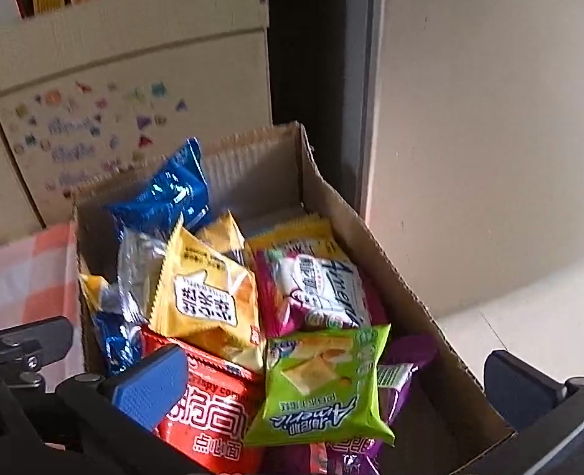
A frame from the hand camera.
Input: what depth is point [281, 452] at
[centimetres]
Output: 22.2
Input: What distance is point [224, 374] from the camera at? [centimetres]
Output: 22.2
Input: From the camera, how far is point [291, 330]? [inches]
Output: 10.2
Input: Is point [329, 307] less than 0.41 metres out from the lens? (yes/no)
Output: yes
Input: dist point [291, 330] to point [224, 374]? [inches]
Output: 2.0
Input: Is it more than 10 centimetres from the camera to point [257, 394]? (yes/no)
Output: yes
